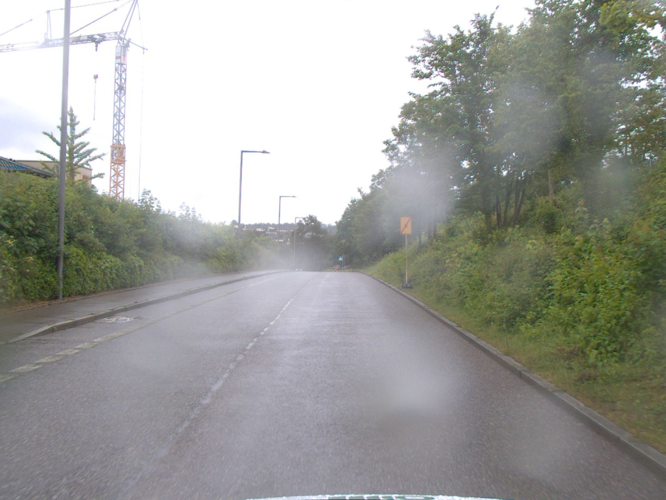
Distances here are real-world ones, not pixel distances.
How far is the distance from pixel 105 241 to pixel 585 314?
1684 cm

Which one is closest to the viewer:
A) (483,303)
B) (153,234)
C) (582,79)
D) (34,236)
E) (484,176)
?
(483,303)

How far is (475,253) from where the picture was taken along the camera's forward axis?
19.7 metres

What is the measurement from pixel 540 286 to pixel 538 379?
13.3 ft

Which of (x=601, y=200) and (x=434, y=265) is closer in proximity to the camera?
(x=601, y=200)

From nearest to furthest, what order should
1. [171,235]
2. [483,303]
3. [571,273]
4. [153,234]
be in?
[571,273] < [483,303] < [153,234] < [171,235]

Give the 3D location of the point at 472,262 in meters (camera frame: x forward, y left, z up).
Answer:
(18.63, -3.89, -0.32)

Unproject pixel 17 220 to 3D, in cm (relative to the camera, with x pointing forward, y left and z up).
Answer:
(1521, 707, 63)

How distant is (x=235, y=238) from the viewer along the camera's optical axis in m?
45.0

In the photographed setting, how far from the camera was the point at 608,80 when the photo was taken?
14.4m

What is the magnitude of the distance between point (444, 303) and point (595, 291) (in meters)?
7.06

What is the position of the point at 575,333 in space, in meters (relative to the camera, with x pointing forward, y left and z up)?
(8.95, -3.25, -1.06)

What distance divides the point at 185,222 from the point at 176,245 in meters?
2.28

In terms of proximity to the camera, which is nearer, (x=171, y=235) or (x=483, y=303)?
(x=483, y=303)

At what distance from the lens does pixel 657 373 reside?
22.1ft

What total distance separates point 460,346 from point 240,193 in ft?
124

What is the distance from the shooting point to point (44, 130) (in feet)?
131

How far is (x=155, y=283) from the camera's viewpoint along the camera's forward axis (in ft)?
81.9

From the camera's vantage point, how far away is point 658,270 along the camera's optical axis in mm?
8204

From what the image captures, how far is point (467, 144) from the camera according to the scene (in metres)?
22.7

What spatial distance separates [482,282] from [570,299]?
5.06 metres

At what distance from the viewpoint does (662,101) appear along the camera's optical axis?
14.8 meters
